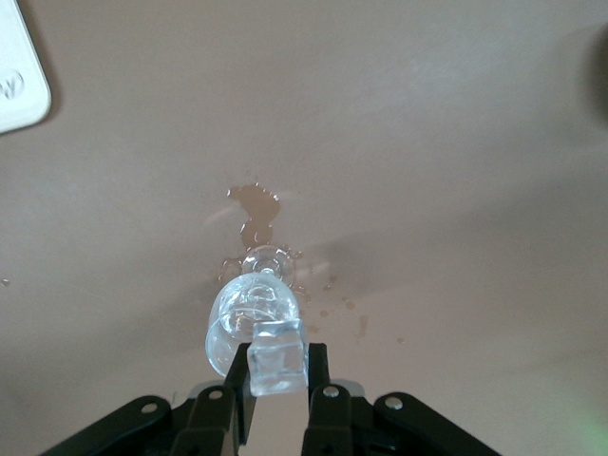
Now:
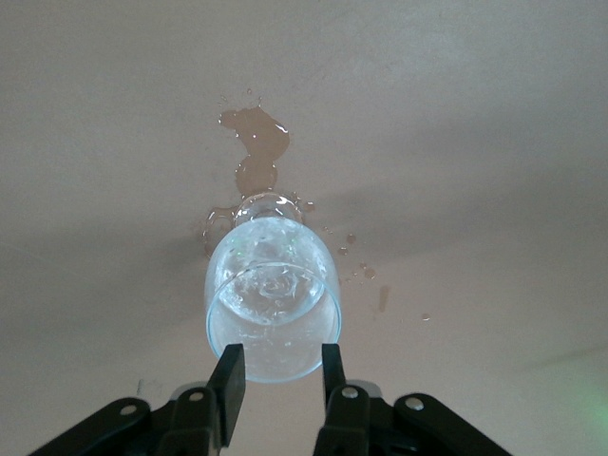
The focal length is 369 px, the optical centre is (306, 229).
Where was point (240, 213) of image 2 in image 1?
[246, 261]
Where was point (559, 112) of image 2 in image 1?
[497, 172]
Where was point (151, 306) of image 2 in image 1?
[181, 334]
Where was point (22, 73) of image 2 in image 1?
[92, 171]
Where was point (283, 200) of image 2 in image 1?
[277, 251]
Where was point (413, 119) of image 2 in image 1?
[376, 184]
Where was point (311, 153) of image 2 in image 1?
[297, 215]
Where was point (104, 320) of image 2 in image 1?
[147, 345]
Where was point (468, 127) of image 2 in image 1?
[421, 188]
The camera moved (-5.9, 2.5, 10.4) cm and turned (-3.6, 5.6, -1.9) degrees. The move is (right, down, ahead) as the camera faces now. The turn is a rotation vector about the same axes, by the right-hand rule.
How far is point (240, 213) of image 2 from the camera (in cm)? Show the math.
Same point in image 1: (246, 261)
Lens distortion: small
With the camera's turn undone = (246, 261) rotated by (3.6, -5.6, 1.9) degrees = (208, 236)
Shift in x = 208 - 240 = -32 px
Pixels from centre = 208 - 306 = -98 px
Depth = (focal length × move right - pixels from centre × move ahead) / shift = (369 × (-5.9) - (-98) × 10.4) / (-32) = (-2177.1 - (-1019.2)) / (-32) = -1157.9 / (-32) = 36.2 cm
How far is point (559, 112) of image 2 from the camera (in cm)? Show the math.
Same point in image 1: (497, 172)
Lens distortion: small
With the camera's turn undone = (497, 172) rotated by (3.6, -5.6, 1.9) degrees = (457, 157)
Shift in x = 457 - 559 = -102 px
Pixels from centre = 457 - 306 = 151 px
Depth = (focal length × move right - pixels from centre × move ahead) / shift = (369 × (-5.9) - 151 × 10.4) / (-102) = (-2177.1 - 1570.4) / (-102) = -3747.5 / (-102) = 36.7 cm
